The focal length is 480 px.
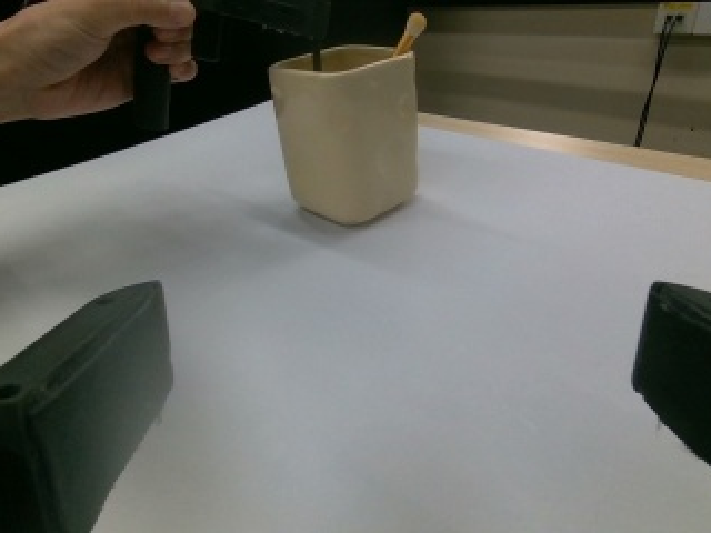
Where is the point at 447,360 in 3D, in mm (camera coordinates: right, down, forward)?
(45, 46, 234)

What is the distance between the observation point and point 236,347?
259 mm

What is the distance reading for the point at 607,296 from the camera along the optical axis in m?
0.26

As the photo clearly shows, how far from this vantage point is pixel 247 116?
646 mm

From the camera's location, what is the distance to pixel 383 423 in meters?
0.21

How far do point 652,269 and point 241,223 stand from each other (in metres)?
0.28

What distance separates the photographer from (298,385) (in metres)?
0.23

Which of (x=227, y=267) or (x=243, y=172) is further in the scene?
(x=243, y=172)

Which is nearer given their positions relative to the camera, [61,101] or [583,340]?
[583,340]

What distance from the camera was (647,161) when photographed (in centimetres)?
44.5

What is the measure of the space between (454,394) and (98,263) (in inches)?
10.88

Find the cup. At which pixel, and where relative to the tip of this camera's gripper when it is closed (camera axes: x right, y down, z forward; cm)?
(347,134), offset (-1.4, -9.4, 20.0)

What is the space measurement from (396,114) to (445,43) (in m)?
1.39

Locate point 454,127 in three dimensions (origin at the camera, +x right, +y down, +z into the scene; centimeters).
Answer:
(11.9, -16.7, 58.0)

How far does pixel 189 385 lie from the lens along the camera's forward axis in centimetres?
23.8

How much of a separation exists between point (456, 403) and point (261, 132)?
1.506 feet

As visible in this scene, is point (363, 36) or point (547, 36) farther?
point (547, 36)

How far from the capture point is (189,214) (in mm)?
408
